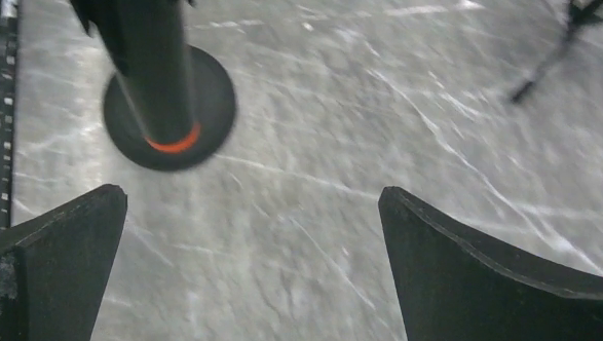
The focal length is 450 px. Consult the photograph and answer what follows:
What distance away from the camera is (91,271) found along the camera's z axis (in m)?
0.122

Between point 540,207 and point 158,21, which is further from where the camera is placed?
point 540,207

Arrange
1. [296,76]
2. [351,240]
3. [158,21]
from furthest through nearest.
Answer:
[296,76]
[351,240]
[158,21]

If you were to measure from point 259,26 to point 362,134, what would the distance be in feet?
0.442

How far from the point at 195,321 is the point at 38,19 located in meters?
0.291

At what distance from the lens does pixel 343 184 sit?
37.1cm

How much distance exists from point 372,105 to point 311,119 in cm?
5.6

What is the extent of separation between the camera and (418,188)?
0.380 meters

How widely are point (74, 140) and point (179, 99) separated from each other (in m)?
0.181

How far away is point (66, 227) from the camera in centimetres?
10.6

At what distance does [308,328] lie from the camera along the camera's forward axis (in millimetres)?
338

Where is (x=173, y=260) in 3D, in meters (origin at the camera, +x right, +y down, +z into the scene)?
(-0.097, 0.068, 0.334)

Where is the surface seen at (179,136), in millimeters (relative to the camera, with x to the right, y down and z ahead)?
(-68, -19, 242)

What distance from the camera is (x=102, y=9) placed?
149 mm

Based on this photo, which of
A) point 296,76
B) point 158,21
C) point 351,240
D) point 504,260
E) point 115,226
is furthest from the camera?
point 296,76

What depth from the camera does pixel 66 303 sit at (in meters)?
0.107

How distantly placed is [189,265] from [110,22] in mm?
221

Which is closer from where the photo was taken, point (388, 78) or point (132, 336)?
point (132, 336)

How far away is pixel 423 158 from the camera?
0.388 metres

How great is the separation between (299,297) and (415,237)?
0.238m

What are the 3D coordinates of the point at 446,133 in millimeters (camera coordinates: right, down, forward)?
(125, -33, 397)

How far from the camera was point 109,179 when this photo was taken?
1.121 ft

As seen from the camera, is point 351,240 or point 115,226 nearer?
point 115,226
